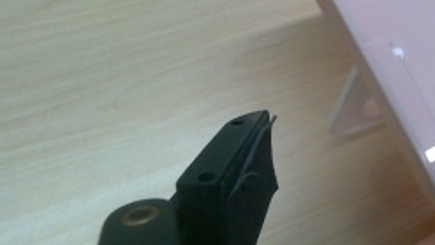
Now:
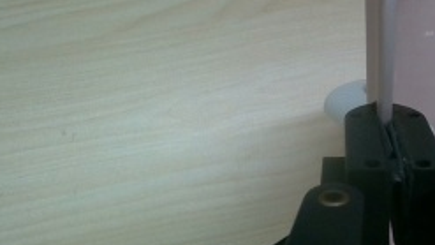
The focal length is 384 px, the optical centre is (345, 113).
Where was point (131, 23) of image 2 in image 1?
[52, 1]
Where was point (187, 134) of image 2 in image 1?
[145, 128]
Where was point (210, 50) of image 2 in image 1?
[161, 24]
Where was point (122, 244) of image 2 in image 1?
out of view
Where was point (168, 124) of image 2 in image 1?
[117, 118]
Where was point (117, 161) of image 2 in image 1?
[49, 176]
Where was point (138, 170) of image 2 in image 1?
[82, 183]
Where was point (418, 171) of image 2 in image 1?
on the gripper
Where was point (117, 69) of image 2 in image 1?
[38, 58]
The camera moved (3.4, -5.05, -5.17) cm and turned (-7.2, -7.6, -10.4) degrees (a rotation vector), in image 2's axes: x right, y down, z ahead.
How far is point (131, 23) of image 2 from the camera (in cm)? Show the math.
Match in image 1: (52, 1)
Lens distortion: small
Without the rotation = (52, 1) rotated by (7.2, 7.6, 10.4) degrees = (140, -87)
Parallax in y = -87 - 23 = -110 px
Pixels from centre = -87 - 113 = -200 px
Depth = (focal length · move down - pixels from centre · move ahead) / parallax = (384 · (-5.05) - (-200) · (-5.17)) / (-110) = (-1939.2 - 1034) / (-110) = -2973.2 / (-110) = 27.0 cm
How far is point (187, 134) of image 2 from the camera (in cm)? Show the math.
Match in image 1: (145, 128)
Lens distortion: small
Without the rotation = (145, 128) rotated by (7.2, 7.6, 10.4) degrees = (209, 50)
Parallax in y = 50 - 134 = -84 px
Pixels from centre = 50 - 113 = -63 px
Depth = (focal length · move down - pixels from centre · move ahead) / parallax = (384 · (-5.05) - (-63) · (-5.17)) / (-84) = (-1939.2 - 325.71) / (-84) = -2264.91 / (-84) = 27.0 cm
